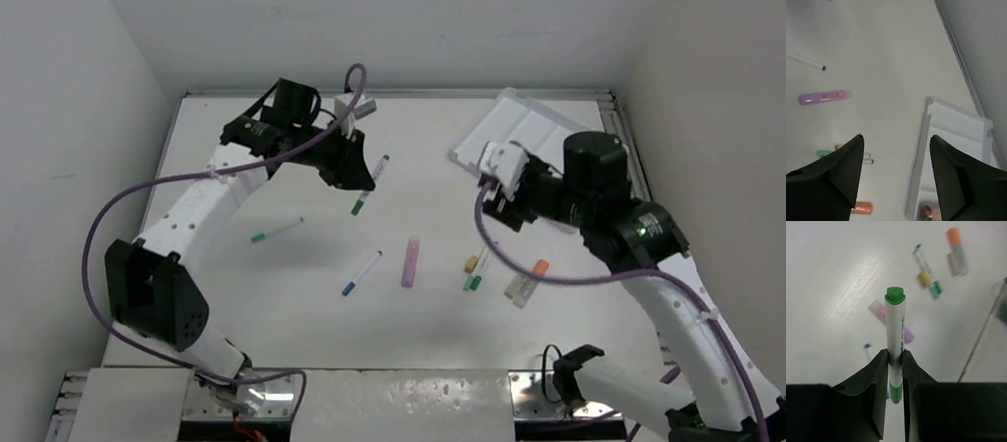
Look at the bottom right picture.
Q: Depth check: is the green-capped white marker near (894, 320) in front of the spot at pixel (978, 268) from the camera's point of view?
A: Yes
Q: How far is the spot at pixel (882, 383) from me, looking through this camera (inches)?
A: It's roughly 4.1 inches from the lens.
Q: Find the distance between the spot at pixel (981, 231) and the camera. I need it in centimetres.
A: Estimated at 48.8 centimetres.
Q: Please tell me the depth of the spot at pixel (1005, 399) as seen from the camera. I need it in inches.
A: It's about 1.2 inches away.
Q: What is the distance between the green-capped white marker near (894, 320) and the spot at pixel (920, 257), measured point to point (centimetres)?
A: roughly 34.9 centimetres
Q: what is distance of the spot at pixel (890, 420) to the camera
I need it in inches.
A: Its depth is about 15.1 inches.
